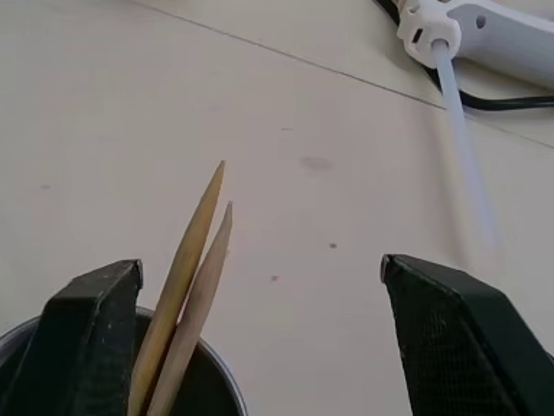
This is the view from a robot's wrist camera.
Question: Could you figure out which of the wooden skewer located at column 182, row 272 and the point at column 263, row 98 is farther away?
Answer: The point at column 263, row 98.

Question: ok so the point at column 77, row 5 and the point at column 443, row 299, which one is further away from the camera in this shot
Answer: The point at column 77, row 5.

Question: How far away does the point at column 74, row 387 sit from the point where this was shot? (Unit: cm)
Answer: 6.0 cm.

